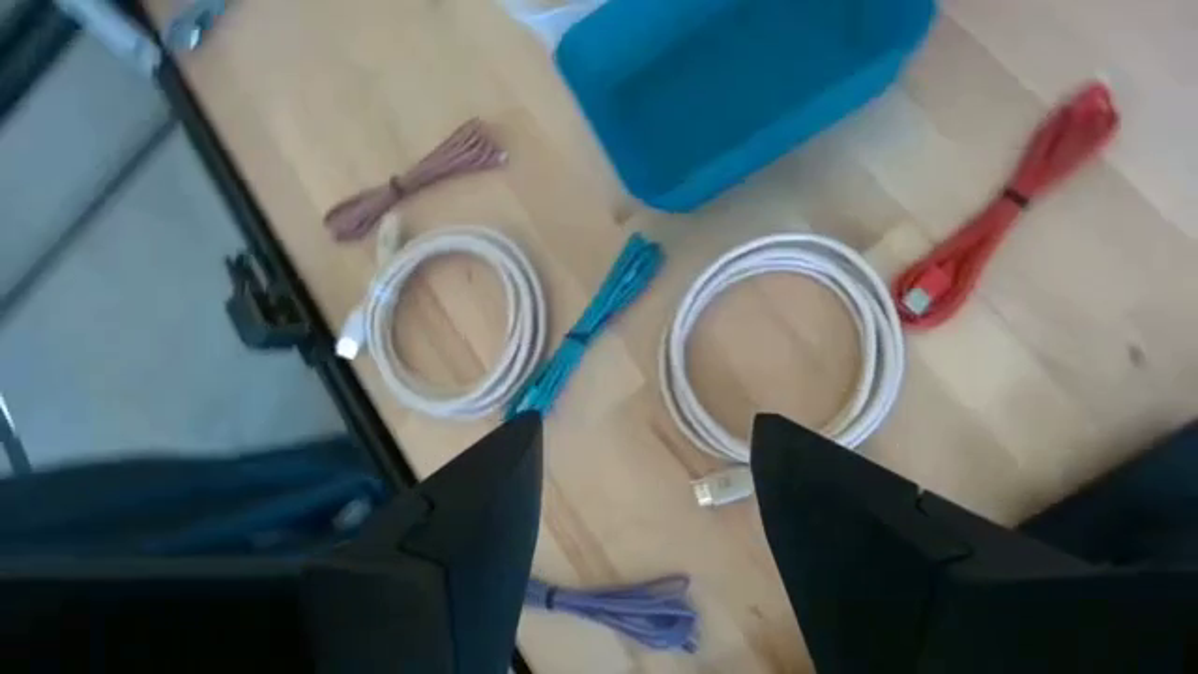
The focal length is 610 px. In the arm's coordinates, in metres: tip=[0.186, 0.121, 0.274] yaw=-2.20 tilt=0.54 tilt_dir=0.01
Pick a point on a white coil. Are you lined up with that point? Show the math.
White coil: pixel (781, 351)
Where the gripper would land: (770, 395)
Offset right in the image ≈ 0.007 m
Offset up in the image ≈ 0.028 m
Image right, in the arm's axes = (cos(yaw), sin(yaw)) = (cos(-2.20), sin(-2.20)) = (-0.589, -0.808)
Image up, in the arm's axes = (-sin(yaw), cos(yaw)) = (0.808, -0.589)
Move = offset right · image right + offset up · image up = 0.007 · (-0.589, -0.808) + 0.028 · (0.808, -0.589) = (0.019, -0.022) m
Goal = tip + move = (0.186, 0.121) + (0.019, -0.022) = (0.205, 0.099) m
Length of the move = √(0.019² + (-0.022)²) = 0.029 m
Lined up (within 0.02 m)? 0.029 ≥ 0.02, so no
